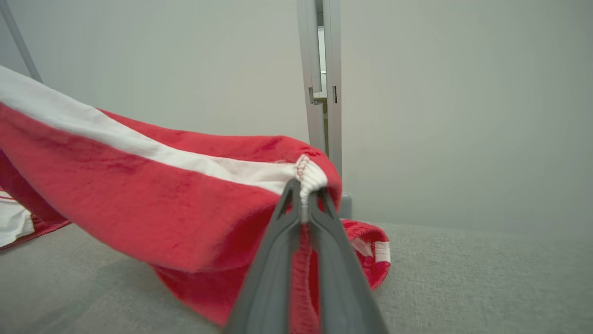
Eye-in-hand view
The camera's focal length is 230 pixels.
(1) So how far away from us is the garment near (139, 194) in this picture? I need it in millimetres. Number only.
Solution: 161
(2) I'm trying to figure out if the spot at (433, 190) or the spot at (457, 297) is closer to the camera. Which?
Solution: spot at (457, 297)
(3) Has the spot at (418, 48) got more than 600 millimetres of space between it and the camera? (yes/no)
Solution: No
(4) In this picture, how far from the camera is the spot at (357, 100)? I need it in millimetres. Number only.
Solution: 482
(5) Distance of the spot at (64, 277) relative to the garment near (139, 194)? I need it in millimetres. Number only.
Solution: 198
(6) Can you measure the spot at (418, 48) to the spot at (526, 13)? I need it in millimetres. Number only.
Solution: 164
